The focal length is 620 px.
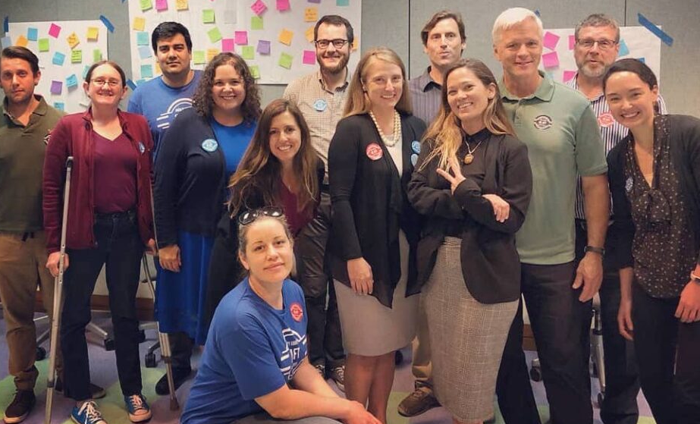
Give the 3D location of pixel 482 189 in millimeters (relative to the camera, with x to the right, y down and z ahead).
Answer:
(403, -69, 1888)

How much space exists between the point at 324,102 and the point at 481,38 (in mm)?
1099

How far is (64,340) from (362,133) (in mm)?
1540

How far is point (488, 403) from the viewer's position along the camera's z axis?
2.00 meters

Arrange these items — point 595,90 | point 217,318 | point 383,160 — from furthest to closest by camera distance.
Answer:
1. point 595,90
2. point 383,160
3. point 217,318

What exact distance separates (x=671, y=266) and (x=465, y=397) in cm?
74

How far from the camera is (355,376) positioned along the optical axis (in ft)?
7.19

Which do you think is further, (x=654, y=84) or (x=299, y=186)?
(x=299, y=186)

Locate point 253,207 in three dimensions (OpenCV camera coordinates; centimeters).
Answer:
(-34, -2, 220)

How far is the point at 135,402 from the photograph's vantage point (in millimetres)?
2719

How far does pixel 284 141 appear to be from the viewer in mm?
2182

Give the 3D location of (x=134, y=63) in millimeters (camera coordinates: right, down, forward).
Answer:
(-1330, -918, 3824)

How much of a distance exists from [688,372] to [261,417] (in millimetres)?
1239

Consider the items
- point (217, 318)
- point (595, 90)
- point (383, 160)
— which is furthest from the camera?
point (595, 90)

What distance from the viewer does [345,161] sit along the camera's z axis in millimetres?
2035

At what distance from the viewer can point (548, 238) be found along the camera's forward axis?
2.01 metres

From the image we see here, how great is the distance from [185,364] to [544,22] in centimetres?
255

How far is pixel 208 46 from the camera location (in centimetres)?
371

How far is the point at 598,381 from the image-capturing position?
9.97ft

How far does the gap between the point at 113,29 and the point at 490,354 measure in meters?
3.10

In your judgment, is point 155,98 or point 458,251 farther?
point 155,98

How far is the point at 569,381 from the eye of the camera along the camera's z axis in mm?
2057
